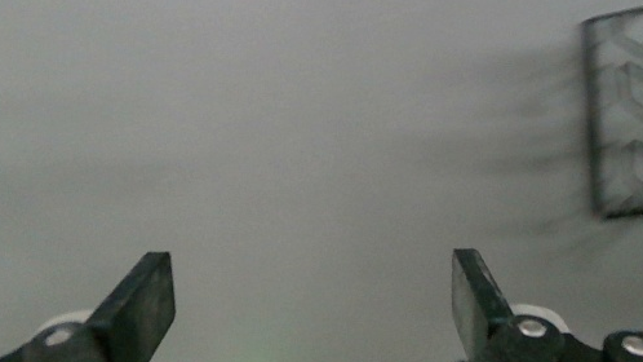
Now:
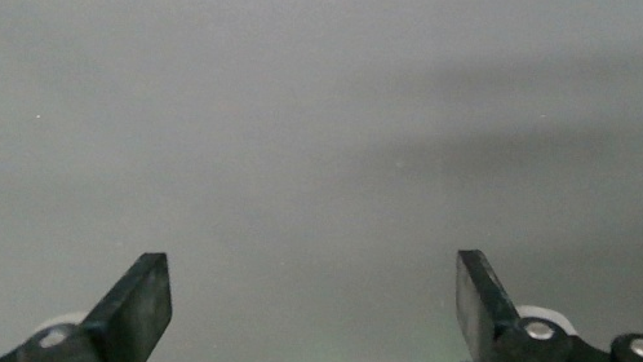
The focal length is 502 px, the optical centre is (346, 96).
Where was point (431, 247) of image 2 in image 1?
[205, 258]
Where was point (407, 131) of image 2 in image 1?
[170, 150]
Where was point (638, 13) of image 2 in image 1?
[370, 47]
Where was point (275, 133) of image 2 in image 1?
[52, 148]
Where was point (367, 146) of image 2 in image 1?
[135, 163]
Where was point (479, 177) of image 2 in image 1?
[241, 195]
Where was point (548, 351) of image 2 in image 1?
on the gripper
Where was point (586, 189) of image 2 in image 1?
[341, 209]
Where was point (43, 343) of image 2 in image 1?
on the gripper
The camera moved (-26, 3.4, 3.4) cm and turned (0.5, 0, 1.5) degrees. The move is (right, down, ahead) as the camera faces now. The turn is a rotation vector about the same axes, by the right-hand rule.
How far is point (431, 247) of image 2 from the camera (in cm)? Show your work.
Match in image 1: (205, 258)
Lens distortion: small
With the camera's turn undone = (205, 258) rotated by (-0.5, 0, -1.5) degrees = (209, 267)
Parallax in x = 209 - 431 = -222 px
Pixels from centre = 209 - 346 = -137 px
Depth = (focal length · move right - pixels from centre · move ahead) / parallax = (502 · (-26) - (-137) · 3.4) / (-222) = (-13052 - (-465.8)) / (-222) = -12586.2 / (-222) = 56.7 cm
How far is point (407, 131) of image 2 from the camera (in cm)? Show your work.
Match in image 1: (170, 150)
Lens distortion: small
With the camera's turn undone = (170, 150) rotated by (-0.5, 0, -1.5) degrees = (171, 159)
Parallax in x = 171 - 407 = -236 px
Pixels from centre = 171 - 346 = -175 px
Depth = (focal length · move right - pixels from centre · move ahead) / parallax = (502 · (-26) - (-175) · 3.4) / (-236) = (-13052 - (-595)) / (-236) = -12457 / (-236) = 52.8 cm
